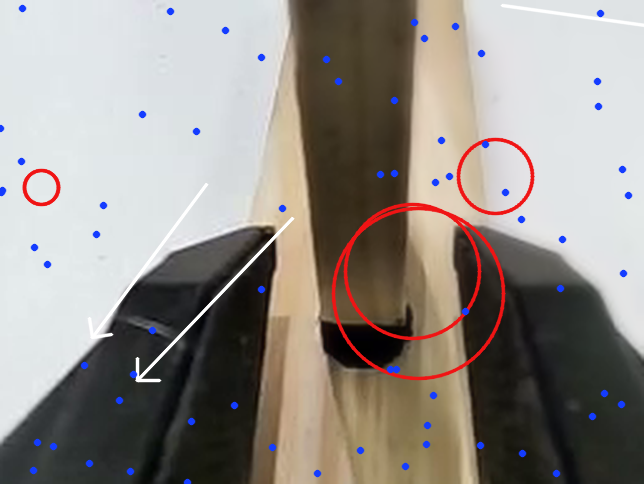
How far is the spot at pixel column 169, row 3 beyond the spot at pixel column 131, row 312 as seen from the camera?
~10 centimetres.
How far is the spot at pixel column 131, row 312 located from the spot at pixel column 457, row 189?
~7 centimetres.
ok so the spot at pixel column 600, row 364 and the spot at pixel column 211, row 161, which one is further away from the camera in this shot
The spot at pixel column 211, row 161.
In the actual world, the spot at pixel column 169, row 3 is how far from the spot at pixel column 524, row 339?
~14 centimetres.
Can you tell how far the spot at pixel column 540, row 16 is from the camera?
~17 centimetres.
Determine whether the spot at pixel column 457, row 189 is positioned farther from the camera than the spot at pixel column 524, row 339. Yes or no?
Yes.
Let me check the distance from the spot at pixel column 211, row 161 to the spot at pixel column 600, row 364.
~9 centimetres.
